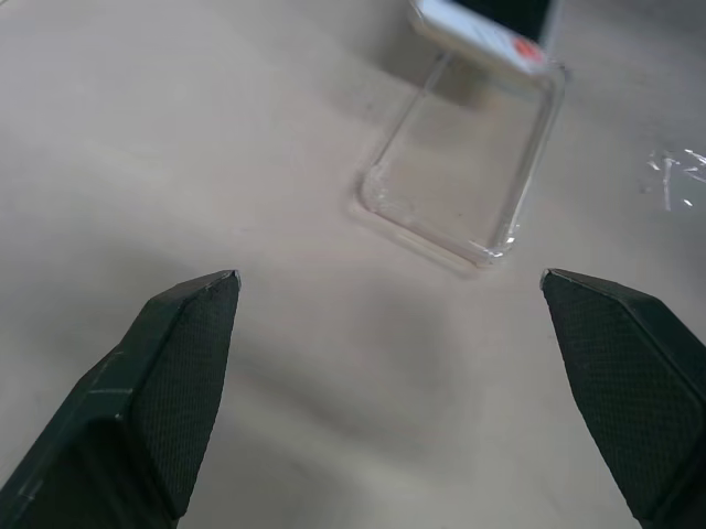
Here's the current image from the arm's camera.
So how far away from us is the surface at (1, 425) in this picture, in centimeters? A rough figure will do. about 10 centimeters
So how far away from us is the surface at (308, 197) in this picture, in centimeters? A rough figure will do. about 15 centimeters
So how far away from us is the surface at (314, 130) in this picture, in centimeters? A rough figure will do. about 17 centimeters
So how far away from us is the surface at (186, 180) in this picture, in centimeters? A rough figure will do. about 15 centimeters
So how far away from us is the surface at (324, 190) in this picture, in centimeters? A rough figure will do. about 16 centimeters
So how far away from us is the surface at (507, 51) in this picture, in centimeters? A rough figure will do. about 17 centimeters
